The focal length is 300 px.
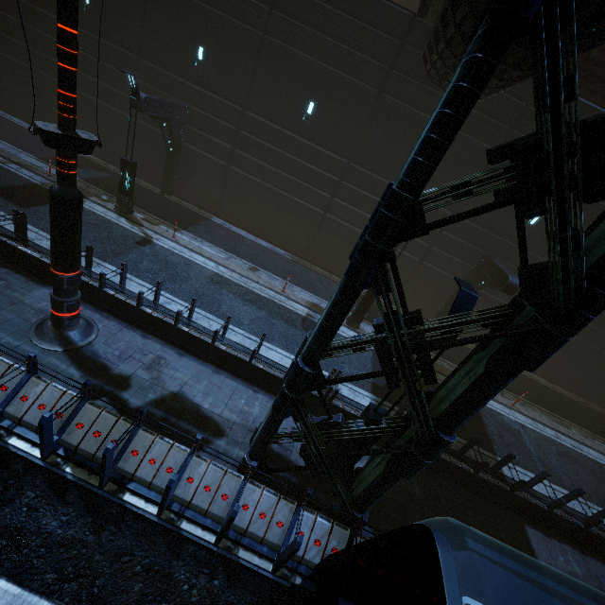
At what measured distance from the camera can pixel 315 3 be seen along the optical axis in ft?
42.7

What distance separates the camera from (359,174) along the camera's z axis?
15562 mm

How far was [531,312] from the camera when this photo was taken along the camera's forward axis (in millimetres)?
4438

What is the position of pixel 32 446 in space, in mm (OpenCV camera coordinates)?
(-5130, 2740, 5750)

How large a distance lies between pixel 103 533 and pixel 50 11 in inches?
937

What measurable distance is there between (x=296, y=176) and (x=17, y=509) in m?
15.9

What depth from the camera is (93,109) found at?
17.0 m

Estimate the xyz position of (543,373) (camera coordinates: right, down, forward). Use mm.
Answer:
(14664, 4350, 18438)

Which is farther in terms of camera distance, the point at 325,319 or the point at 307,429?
the point at 307,429

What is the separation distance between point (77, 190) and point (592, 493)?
744 inches

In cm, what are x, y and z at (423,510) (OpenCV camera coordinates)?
(318, 551, 799)

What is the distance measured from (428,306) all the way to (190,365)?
1438 centimetres

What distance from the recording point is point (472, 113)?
1350 centimetres

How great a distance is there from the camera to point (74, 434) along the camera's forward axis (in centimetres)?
585

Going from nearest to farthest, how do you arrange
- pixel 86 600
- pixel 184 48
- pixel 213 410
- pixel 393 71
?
pixel 86 600, pixel 213 410, pixel 393 71, pixel 184 48

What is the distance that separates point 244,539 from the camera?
5789mm

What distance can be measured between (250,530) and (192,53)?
19590 mm

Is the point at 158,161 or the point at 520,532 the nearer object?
the point at 520,532

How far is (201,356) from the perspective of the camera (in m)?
9.05

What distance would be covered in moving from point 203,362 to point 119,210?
9589 mm

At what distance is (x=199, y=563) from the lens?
565 cm

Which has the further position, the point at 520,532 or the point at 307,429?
the point at 520,532

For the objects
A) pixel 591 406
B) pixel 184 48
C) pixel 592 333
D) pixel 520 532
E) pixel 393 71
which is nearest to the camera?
pixel 520 532
